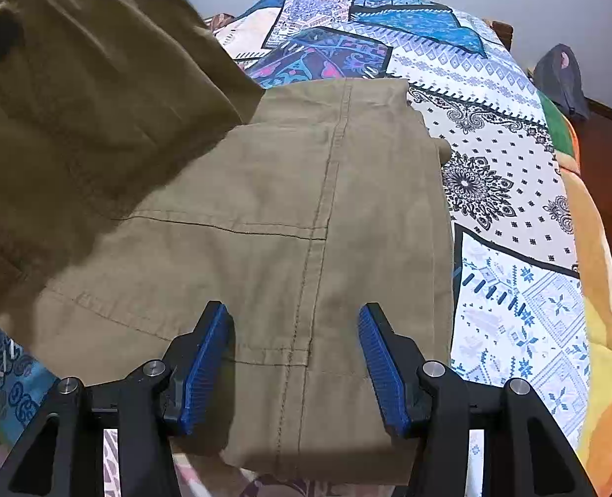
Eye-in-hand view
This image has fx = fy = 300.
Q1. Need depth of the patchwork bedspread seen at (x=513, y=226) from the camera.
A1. 0.212 m, roughly.

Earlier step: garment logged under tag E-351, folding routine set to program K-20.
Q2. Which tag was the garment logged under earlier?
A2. E-351

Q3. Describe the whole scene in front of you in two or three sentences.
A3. A khaki-brown garment with visible seams is spread over a colourful patchwork bedspread, with part of it raised or bunched up at the upper left. My two black gripper fingers with blue pads are open at the bottom of the view. Behind the bed there is a pale wall, and a dark bag-like object sits on the floor at the right.

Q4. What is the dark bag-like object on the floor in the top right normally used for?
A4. Carrying belongings

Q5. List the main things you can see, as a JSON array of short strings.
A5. ["khaki-brown garment", "patchwork bedspread", "black gripper fingers with blue pads", "dark bag-like object", "floor", "wall"]

